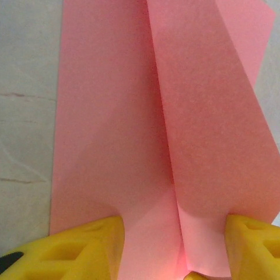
Input: Question for the scene: gripper goes 2 centimetres ahead in its facing direction — is the paper at (209, 117) still beyond it? (yes/no)
Output: No
Input: Are the gripper and the paper at (209, 117) aligned to within 3 centimetres? (yes/no)
Output: No
